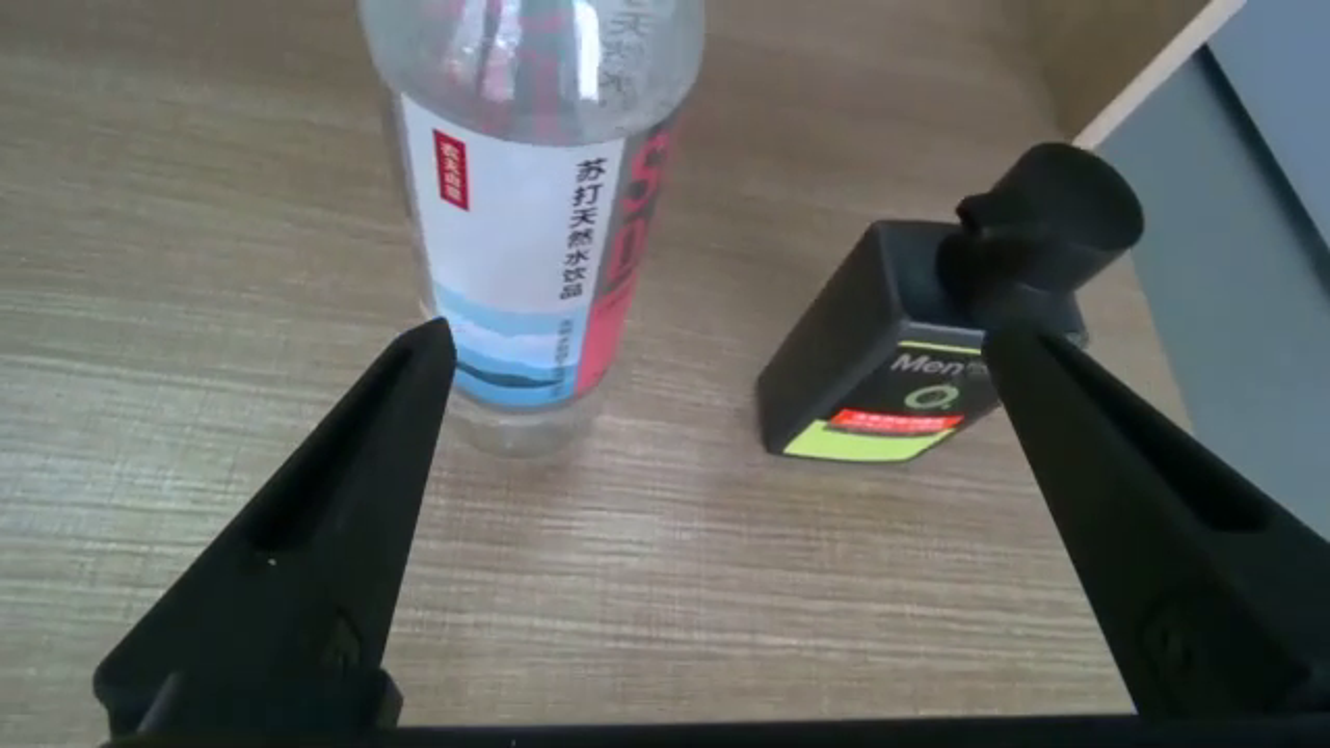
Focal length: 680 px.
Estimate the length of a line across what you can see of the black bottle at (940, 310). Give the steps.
True span ≈ 13.1 cm
Edges: (764, 441), (1121, 177)
Span in the image = √((1121 - 764)² + (441 - 177)²) = 444 px
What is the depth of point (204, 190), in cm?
23.4
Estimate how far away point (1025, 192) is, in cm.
14.8
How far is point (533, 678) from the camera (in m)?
0.20
